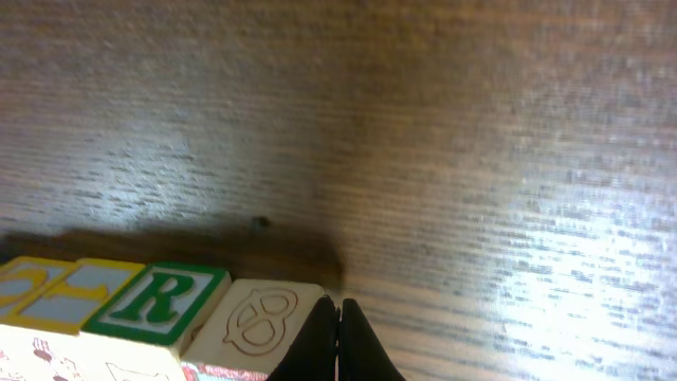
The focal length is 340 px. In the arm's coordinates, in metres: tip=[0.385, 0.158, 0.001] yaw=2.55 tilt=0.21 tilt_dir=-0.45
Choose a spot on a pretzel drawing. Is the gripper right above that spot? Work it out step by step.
Pretzel drawing: pixel (259, 316)
Spot straight below the gripper: (341, 293)
Error right in the picture ≈ -0.019 m
Error up in the picture ≈ 0.003 m
Picture right, in the arm's axes = (cos(yaw), sin(yaw)) = (cos(2.55), sin(2.55)) = (-0.830, 0.558)
Picture up, in the arm's axes = (-sin(yaw), cos(yaw)) = (-0.558, -0.830)
Move = error right × picture right + error up × picture up = -0.019 × (-0.830, 0.558) + 0.003 × (-0.558, -0.830) = (0.014, -0.013) m
New position = tip + move = (0.385, 0.158) + (0.014, -0.013) = (0.399, 0.145) m
Length of the move = √(0.014² + (-0.013)²) = 0.019 m
Lined up (within 0.02 m)? 0.019 < 0.02, so yes
